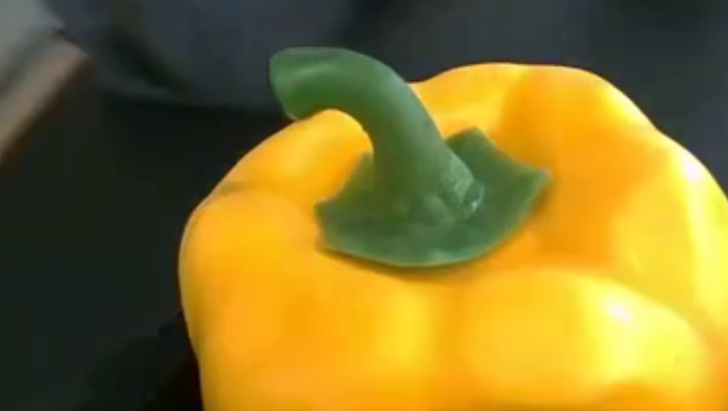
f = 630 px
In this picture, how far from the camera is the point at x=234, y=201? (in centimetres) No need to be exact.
9 cm
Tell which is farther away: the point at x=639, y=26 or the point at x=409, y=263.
the point at x=639, y=26
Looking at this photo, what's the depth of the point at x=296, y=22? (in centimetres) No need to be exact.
35 cm
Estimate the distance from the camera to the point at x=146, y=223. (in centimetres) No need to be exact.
30 cm
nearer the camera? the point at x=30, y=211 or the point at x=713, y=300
the point at x=713, y=300
